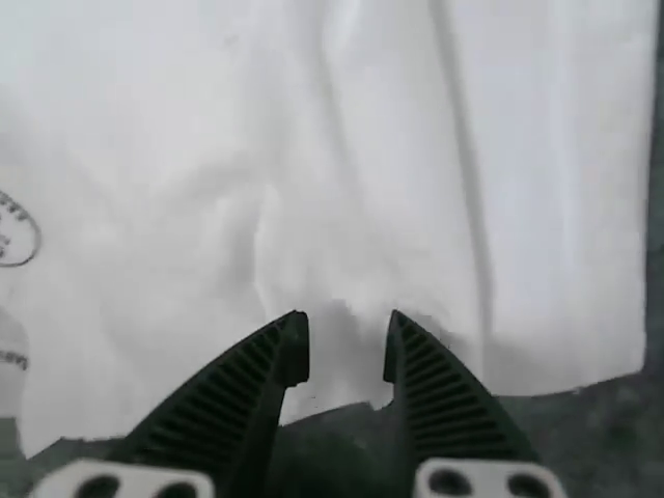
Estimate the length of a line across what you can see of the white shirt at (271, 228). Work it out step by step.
Physical size ~ 16.8 cm
Endpoints: (38, 228), (643, 228)
Size in pixels = 643 - 38 = 605 px
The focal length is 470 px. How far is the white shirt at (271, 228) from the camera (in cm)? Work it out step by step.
Depth = focal length * physical size / size in pixels = 470 * 16.8 / 605 = 13.1 cm
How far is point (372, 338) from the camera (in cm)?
14.1
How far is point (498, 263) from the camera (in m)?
0.123
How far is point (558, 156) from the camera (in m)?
0.109
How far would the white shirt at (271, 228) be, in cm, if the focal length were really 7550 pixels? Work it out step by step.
Depth = focal length * physical size / size in pixels = 7550 * 16.8 / 605 = 209.7 cm
